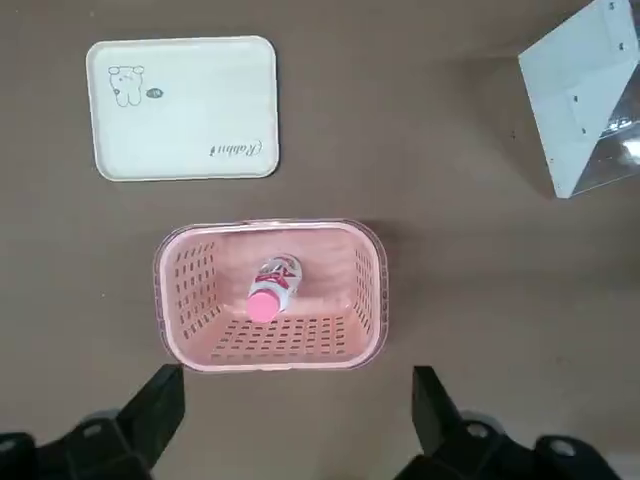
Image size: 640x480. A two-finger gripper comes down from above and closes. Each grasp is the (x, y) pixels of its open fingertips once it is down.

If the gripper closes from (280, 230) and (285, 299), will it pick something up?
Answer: No

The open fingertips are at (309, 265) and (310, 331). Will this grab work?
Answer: No

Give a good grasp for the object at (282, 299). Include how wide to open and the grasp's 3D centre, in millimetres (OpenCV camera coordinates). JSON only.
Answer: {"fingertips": [[235, 288], [301, 303]], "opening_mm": 85, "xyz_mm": [-66, 63, 485]}

